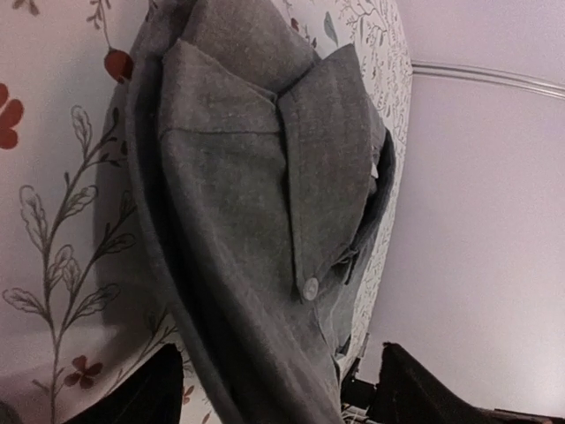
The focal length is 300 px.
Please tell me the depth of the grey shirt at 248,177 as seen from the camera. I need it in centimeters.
10.0 cm
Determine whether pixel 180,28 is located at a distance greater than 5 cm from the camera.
yes
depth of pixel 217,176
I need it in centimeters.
8.8 cm
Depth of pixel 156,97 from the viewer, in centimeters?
7.6 cm
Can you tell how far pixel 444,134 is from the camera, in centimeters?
65.9 cm
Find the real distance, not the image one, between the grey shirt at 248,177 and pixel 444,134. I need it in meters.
0.720 m
